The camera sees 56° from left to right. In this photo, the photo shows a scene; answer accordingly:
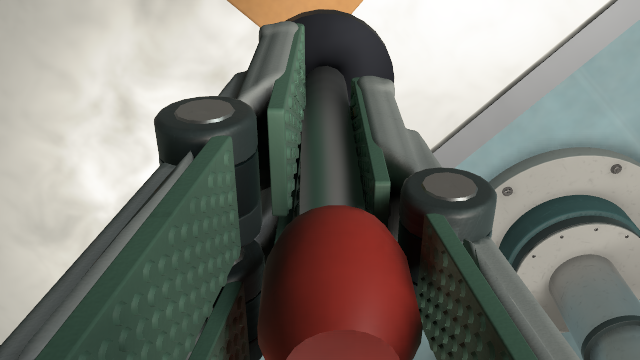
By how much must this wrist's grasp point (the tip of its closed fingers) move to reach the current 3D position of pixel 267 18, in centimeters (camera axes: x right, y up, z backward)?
(-3.9, 10.3, -24.4)

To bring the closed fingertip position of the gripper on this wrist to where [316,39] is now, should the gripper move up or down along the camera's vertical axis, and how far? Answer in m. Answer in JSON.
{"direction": "up", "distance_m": 0.039}

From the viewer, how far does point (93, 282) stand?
73 mm

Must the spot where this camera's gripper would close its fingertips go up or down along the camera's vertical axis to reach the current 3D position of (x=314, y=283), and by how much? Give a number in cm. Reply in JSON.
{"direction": "down", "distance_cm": 2.8}

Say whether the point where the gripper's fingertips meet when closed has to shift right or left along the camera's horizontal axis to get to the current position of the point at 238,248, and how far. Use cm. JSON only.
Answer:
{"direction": "left", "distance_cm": 1.9}

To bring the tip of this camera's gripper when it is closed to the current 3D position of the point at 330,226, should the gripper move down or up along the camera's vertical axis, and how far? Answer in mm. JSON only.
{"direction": "down", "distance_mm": 19}

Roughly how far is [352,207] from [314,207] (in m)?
0.014

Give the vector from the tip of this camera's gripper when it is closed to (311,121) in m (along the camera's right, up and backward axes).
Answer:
(-0.005, 0.007, -0.001)

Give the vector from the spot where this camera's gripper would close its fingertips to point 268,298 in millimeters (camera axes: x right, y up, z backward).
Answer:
(-12, -31, 70)

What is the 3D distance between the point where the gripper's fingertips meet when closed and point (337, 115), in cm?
1.0

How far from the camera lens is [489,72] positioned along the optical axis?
19.34 inches

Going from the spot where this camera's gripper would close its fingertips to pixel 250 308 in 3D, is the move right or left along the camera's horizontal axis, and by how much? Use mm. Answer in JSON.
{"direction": "left", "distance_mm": 18}

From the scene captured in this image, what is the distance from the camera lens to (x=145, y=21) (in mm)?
470

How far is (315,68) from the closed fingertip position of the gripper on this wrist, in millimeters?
50

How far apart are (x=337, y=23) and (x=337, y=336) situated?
13.9cm

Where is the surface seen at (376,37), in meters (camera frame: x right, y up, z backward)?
(0.020, 0.051, -0.213)

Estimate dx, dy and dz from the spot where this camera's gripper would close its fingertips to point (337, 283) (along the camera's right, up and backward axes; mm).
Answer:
(0, -28, 75)

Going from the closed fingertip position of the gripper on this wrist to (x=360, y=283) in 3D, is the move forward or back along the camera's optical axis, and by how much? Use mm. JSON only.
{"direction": "back", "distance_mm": 75}

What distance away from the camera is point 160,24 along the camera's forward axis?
1.545 feet

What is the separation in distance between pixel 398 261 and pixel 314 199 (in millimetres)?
32
